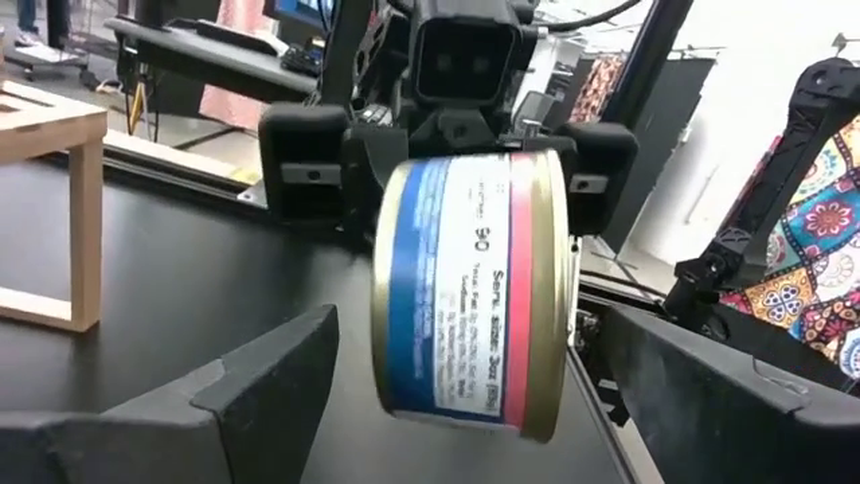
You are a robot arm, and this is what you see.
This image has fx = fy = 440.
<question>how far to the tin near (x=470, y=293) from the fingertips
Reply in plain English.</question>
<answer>The separation between the fingertips and the tin near (x=470, y=293) measures 13 millimetres.</answer>
